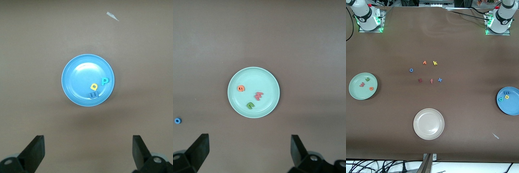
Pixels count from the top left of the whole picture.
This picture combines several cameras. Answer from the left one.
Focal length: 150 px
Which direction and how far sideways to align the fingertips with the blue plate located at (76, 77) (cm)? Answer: left 7.6 centimeters
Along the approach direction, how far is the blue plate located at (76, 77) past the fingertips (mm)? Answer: around 416 millimeters
